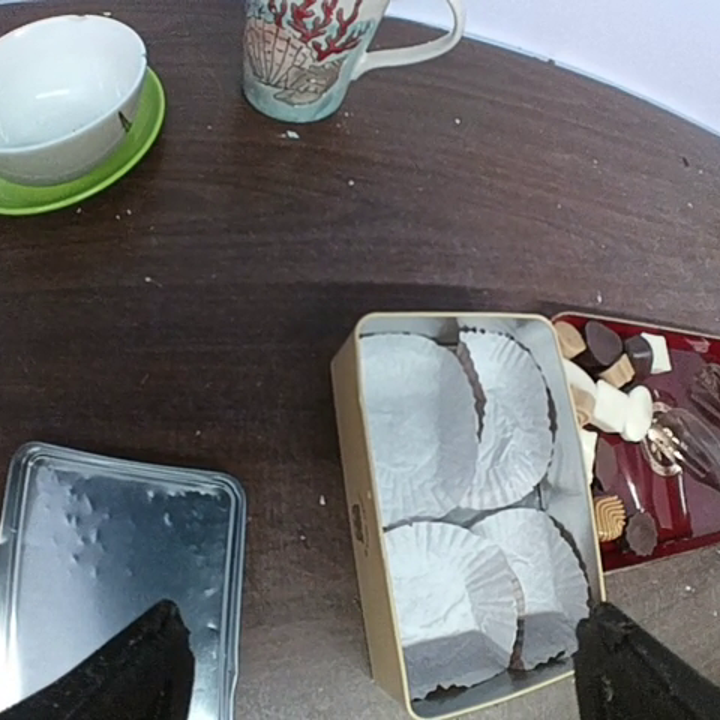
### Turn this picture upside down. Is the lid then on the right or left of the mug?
right

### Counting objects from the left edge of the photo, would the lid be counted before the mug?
yes

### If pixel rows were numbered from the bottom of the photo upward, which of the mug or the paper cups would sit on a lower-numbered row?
the paper cups

